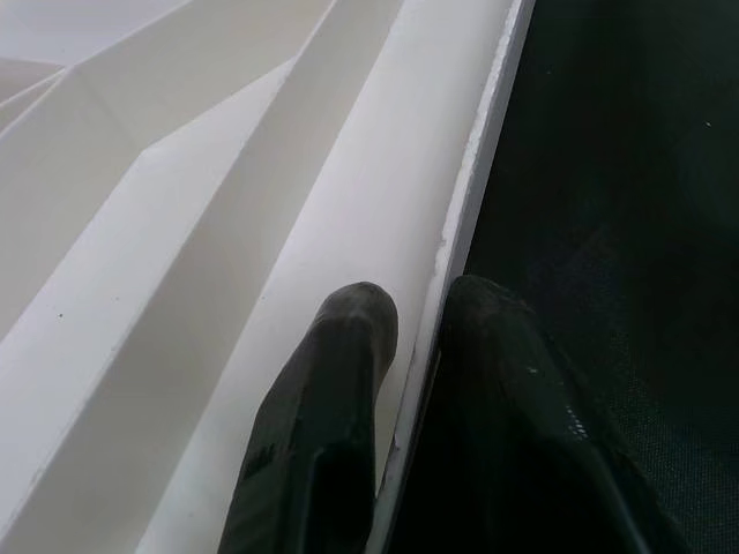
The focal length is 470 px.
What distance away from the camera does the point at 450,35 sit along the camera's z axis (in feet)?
0.632

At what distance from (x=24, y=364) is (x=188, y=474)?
0.079 meters

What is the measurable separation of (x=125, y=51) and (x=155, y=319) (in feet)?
0.426

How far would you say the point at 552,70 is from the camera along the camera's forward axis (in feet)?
0.549

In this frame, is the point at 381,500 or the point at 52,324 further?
the point at 52,324

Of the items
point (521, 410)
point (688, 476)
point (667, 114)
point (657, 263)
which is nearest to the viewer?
point (521, 410)

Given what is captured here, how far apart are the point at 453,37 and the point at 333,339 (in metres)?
0.166

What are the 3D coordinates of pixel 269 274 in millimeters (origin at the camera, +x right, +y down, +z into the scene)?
(-33, 0, 149)

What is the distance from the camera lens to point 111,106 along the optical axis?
0.182 meters

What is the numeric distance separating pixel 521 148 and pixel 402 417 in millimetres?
104

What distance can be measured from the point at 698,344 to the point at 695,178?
0.171ft

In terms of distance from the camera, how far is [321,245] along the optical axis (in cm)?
15.4

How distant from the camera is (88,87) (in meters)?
0.176

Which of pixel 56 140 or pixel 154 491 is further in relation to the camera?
pixel 56 140

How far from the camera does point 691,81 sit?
0.500ft

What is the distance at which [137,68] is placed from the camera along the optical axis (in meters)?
0.184

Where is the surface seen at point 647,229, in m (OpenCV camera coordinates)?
(0.074, -0.012, 0.127)

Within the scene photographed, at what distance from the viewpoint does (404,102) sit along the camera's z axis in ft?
0.600

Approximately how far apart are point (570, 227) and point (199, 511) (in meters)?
0.119

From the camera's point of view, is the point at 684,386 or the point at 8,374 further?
the point at 8,374

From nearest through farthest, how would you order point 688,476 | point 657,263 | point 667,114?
point 688,476, point 657,263, point 667,114

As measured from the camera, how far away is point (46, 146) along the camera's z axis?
0.166m

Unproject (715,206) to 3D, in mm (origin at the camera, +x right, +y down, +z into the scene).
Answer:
(92, -19, 126)
